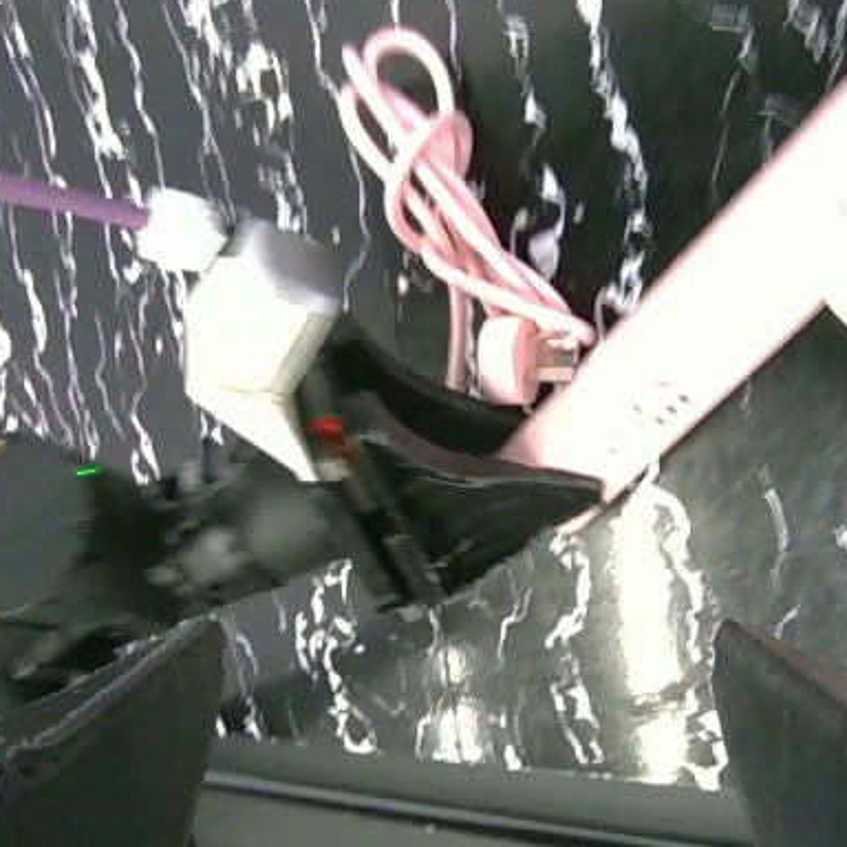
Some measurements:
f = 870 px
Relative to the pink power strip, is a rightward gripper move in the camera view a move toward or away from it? toward
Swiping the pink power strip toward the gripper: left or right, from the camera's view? left
